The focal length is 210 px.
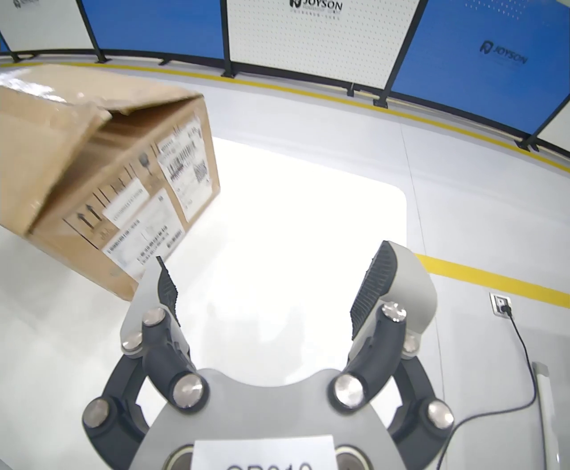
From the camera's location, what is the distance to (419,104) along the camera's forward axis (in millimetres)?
1924

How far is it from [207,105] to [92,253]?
188.9 centimetres

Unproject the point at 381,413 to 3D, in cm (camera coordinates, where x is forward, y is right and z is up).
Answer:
(22.6, 11.4, -20.2)

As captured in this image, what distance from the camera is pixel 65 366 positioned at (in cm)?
23.5

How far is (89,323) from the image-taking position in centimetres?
26.4

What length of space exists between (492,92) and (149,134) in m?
2.66

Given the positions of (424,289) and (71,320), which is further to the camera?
(71,320)

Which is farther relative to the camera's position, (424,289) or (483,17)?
(483,17)

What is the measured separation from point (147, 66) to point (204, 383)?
2914mm

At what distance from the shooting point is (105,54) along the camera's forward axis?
212.5 centimetres

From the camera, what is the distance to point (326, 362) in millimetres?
260

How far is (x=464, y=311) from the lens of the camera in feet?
2.94

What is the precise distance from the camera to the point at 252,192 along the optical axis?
404mm

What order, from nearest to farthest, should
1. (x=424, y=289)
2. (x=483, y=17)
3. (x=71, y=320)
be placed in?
1. (x=424, y=289)
2. (x=71, y=320)
3. (x=483, y=17)

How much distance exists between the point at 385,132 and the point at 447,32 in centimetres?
88.6

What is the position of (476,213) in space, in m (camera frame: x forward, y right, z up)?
(1.245, 1.202, 0.092)

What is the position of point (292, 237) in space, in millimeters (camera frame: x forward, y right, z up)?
(356, 22, -14)

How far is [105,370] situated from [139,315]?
24.8cm

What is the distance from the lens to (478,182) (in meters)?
1.41

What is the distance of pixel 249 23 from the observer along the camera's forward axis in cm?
175.6

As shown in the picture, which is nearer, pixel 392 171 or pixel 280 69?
pixel 392 171

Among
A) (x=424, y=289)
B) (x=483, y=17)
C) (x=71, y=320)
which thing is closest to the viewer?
(x=424, y=289)

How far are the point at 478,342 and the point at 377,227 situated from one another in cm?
91.8
